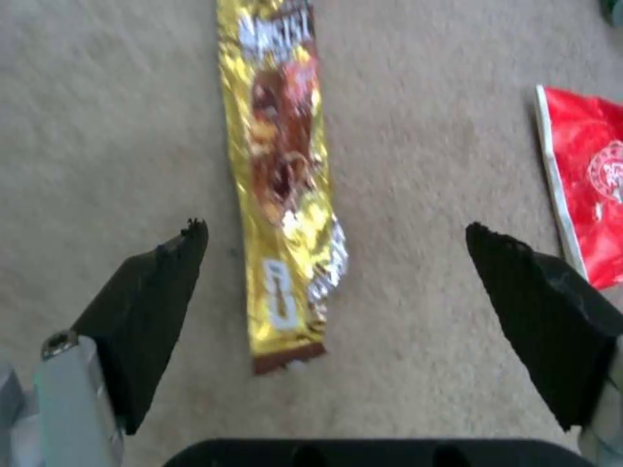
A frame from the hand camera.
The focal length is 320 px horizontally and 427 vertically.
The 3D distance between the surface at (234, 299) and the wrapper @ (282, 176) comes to 2.6 inches.
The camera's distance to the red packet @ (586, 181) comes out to 11.9 inches.
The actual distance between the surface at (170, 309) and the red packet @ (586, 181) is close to 14.8 inches.
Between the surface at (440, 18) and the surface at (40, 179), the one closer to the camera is the surface at (40, 179).
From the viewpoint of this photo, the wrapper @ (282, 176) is 8.1 inches away.
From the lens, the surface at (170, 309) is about 3.7 inches away.
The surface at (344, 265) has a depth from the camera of 8.4 inches.
